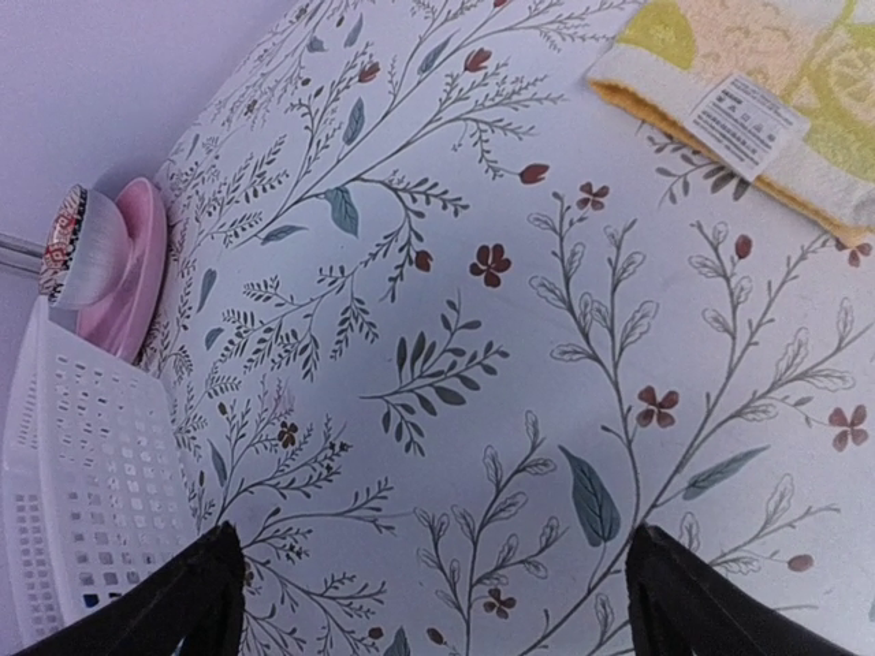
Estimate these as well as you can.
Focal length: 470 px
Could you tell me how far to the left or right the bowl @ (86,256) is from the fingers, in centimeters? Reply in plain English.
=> To line the gripper up with the bowl @ (86,256), it needs to move 29.5 centimeters to the left.
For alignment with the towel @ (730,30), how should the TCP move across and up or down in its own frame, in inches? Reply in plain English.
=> The in-plane displacement from the gripper axis to the towel @ (730,30) amounts to 4.2 inches to the right and 5.1 inches up.
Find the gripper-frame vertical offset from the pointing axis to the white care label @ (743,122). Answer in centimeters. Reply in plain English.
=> The TCP, moving up or down in the end effector's frame to center on the white care label @ (743,122), needs to go 9.4 centimeters up.
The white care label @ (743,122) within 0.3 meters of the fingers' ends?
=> Yes
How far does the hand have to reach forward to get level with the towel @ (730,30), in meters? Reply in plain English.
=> Ignoring sideways offset, the towel @ (730,30) is ahead of the fingertips along the tool axis by 0.094 meters.
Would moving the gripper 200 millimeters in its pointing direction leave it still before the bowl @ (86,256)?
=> Yes
